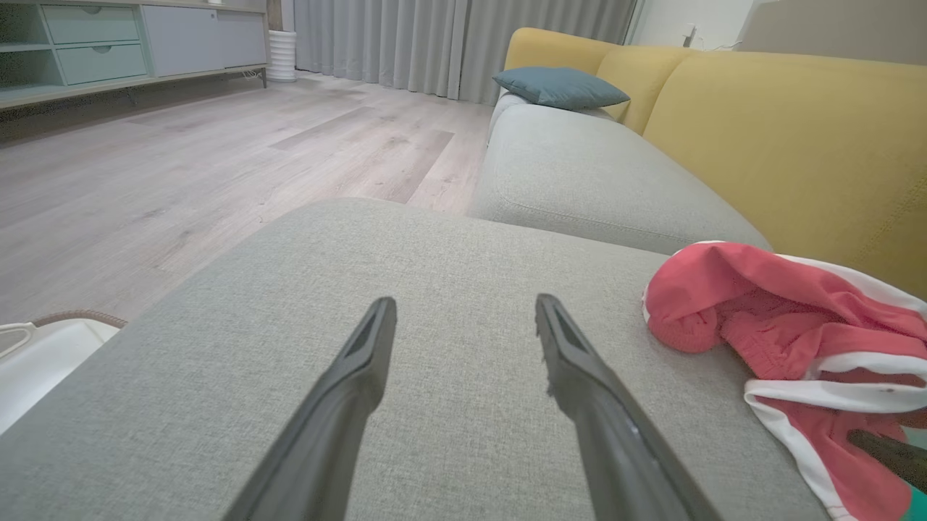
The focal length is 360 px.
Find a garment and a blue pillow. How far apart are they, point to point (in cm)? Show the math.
Garment: pixel (789, 326), depth ≈ 23.6 cm
Blue pillow: pixel (558, 87), depth ≈ 152.3 cm
Difference in the image plane ≈ 87.9 cm
Depth difference = 152.3 − 23.6 = 128.7 cm
Straight-line distance = √(difference in the image plane² + depth difference²) = √(87.9² + 128.7²) = 155.9 cm
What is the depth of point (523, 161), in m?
0.75
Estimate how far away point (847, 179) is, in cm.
55.7
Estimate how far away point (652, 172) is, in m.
0.80
